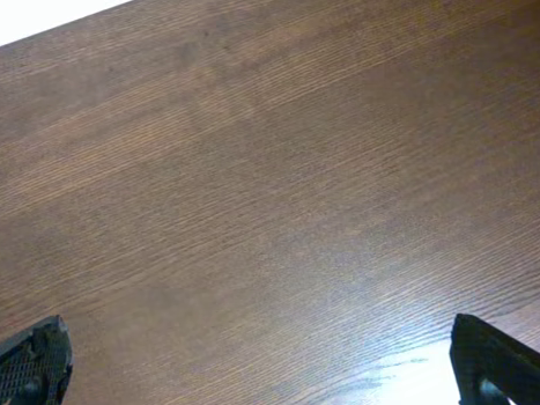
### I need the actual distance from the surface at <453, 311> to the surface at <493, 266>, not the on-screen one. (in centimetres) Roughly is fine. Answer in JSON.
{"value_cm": 6}

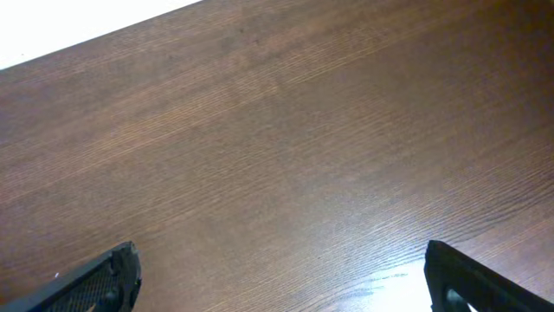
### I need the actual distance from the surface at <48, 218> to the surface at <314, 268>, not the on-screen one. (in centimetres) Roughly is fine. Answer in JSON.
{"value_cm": 31}

